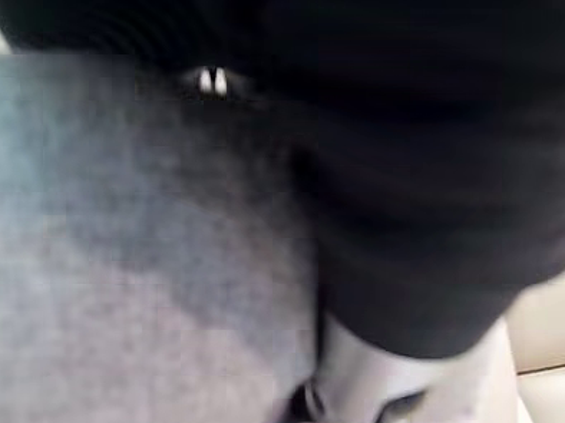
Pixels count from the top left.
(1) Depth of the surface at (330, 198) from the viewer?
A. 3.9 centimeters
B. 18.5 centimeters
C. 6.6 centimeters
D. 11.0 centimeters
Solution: C
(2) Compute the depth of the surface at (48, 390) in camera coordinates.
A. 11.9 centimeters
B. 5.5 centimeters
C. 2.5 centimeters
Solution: B
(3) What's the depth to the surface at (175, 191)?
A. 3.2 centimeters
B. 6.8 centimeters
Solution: B
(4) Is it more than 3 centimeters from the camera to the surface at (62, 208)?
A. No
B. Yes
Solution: B
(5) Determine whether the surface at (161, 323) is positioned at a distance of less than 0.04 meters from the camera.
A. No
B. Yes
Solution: A
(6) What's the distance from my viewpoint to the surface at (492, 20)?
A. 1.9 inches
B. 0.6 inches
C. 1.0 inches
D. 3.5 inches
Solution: A
